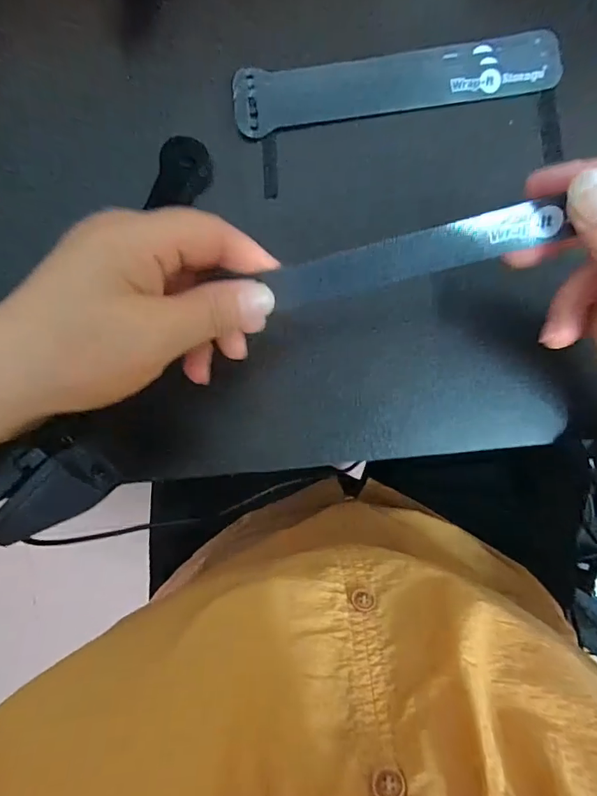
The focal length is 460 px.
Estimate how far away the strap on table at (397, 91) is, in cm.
28.8
